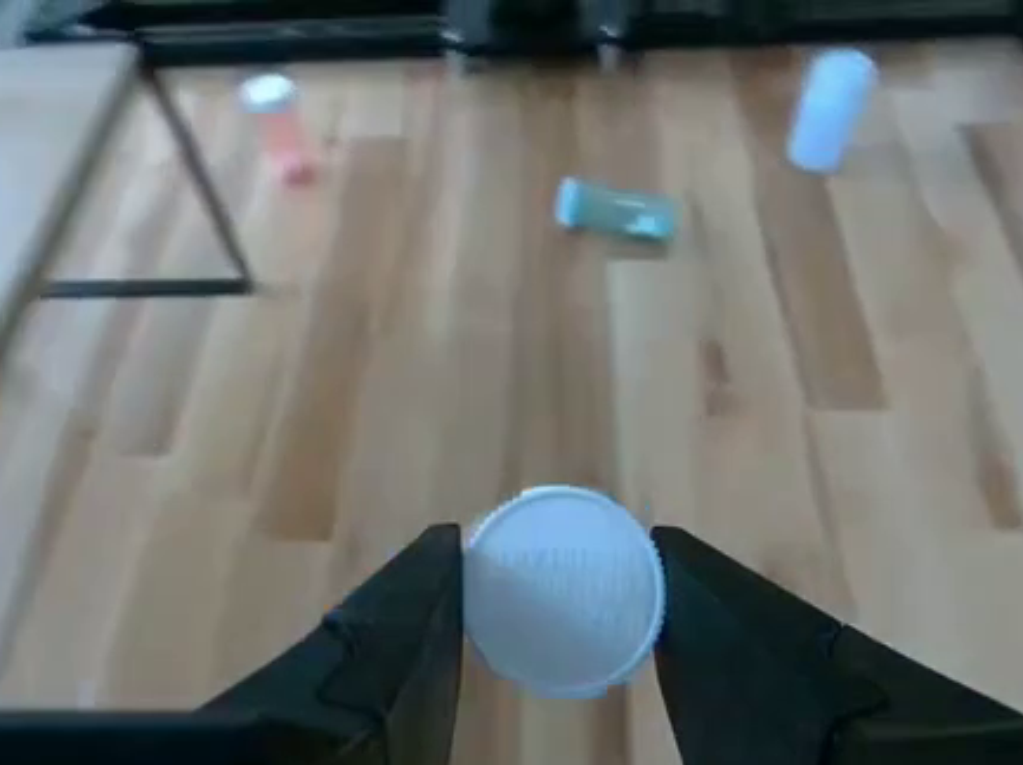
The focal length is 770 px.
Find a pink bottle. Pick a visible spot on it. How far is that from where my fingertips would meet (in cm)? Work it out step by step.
Where the fingertips would meet: at (569, 565), depth ≈ 11.0 cm
Pink bottle: at (265, 90), depth ≈ 43.5 cm
Forward = object depth - fingertip depth = 43.5 - 11.0 = 32.5 cm
Right of the fingertips ≈ -14.3 cm
Down from the fingertips ≈ -21.4 cm
Distance = √(forward² + right² + down²) = √(32.5² + (-14.3)² + (-21.4)²) = 41.5 cm
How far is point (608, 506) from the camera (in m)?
0.095
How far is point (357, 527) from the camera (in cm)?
34.9
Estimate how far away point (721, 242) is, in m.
0.429
